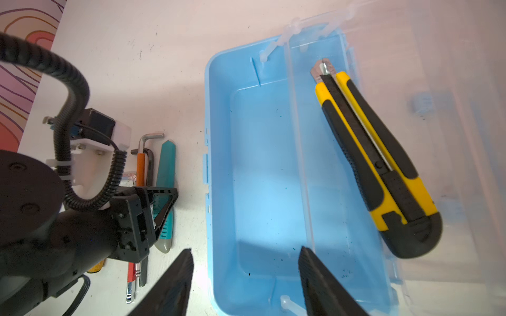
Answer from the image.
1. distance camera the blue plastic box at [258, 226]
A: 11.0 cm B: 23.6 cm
B
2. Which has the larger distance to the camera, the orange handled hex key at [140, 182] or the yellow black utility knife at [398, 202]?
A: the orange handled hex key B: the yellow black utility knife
A
